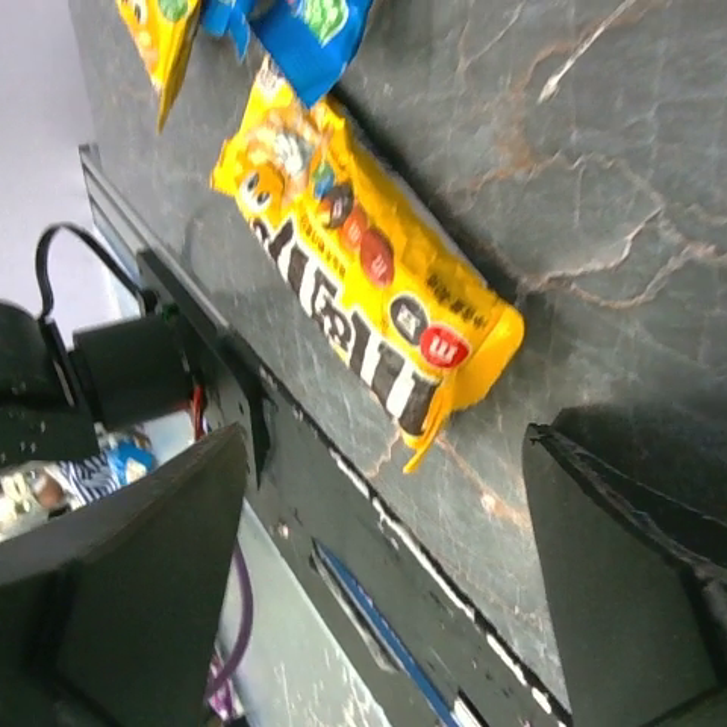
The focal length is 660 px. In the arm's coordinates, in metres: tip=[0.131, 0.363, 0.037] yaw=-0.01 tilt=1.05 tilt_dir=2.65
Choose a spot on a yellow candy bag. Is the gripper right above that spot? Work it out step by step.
Yellow candy bag: at (423, 332)
Going straight down, the gripper lands at: (442, 418)
Gap right in the image ≈ -0.004 m
Gap up in the image ≈ 0.021 m
Image right, in the arm's axes = (cos(yaw), sin(yaw)) = (cos(-0.01), sin(-0.01)) = (1.000, -0.010)
Image up, in the arm's axes = (-sin(yaw), cos(yaw)) = (0.010, 1.000)
Move = gap right × image right + gap up × image up = -0.004 × (1.000, -0.010) + 0.021 × (0.010, 1.000) = (-0.004, 0.021) m
Target = tip + move = (0.131, 0.363) + (-0.004, 0.021) = (0.127, 0.384) m
Length of the move = √((-0.004)² + 0.021²) = 0.021 m
Lined up (within 0.02 m)? 0.021 ≥ 0.02, so no
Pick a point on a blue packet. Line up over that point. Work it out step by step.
Blue packet: at (324, 49)
Going straight down, the gripper lands at: (442, 418)
Gap right in the image ≈ -0.039 m
Gap up in the image ≈ 0.080 m
Image right, in the arm's axes = (cos(yaw), sin(yaw)) = (cos(-0.01), sin(-0.01)) = (1.000, -0.010)
Image up, in the arm's axes = (-sin(yaw), cos(yaw)) = (0.010, 1.000)
Move = gap right × image right + gap up × image up = -0.039 × (1.000, -0.010) + 0.080 × (0.010, 1.000) = (-0.038, 0.080) m
Target = tip + move = (0.131, 0.363) + (-0.038, 0.080) = (0.093, 0.443) m
Length of the move = √((-0.038)² + 0.080²) = 0.089 m
Lined up before moving (within 0.02 m)? 0.089 ≥ 0.02, so no
